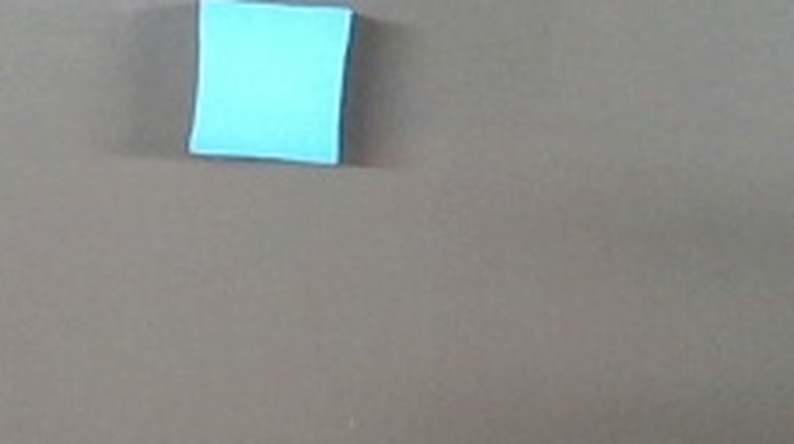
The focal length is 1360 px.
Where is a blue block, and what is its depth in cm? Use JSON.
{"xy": [271, 57], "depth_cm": 53.2}
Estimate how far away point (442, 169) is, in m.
0.594
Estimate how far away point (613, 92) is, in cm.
58.3
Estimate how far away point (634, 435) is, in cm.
61.2
